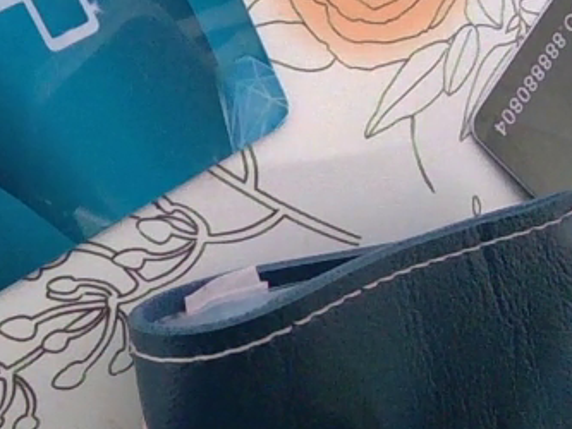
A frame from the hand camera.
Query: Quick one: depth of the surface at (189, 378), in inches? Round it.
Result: about 3 in
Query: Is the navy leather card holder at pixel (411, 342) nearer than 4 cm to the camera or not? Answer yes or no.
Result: no
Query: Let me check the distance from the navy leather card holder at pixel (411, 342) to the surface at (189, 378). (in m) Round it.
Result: about 0.03 m
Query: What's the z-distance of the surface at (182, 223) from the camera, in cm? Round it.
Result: about 10 cm
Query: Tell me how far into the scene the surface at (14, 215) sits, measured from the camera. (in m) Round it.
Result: about 0.09 m
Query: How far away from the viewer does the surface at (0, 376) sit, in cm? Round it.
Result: about 9 cm
